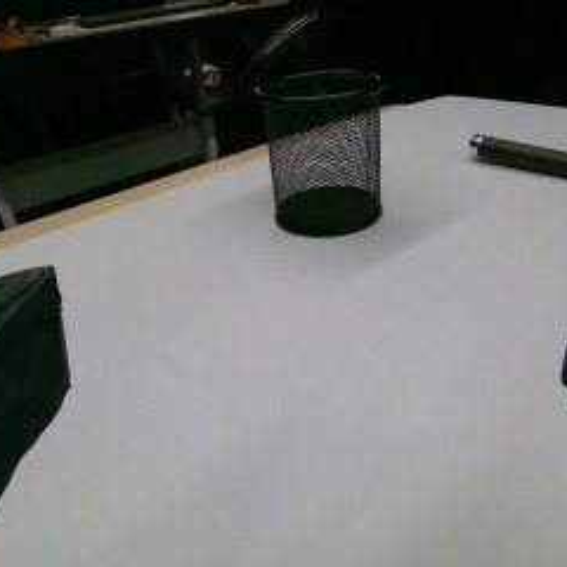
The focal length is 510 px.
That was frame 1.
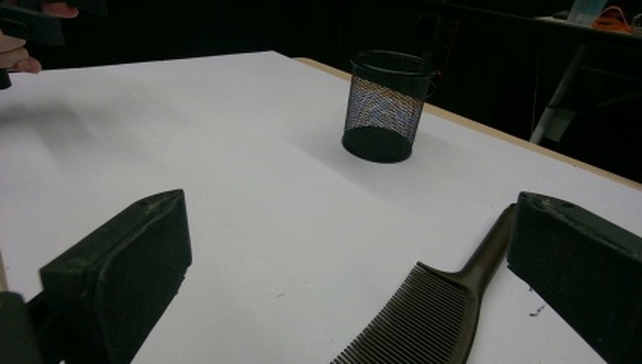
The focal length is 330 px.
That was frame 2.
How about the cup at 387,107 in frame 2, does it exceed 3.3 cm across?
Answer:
yes
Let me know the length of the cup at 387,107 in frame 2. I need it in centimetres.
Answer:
12.5 cm
